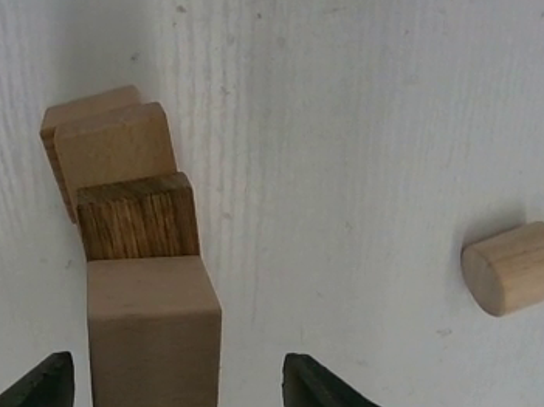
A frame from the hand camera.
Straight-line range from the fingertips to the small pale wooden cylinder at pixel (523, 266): 144 mm.
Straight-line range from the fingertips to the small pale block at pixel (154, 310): 19 mm.
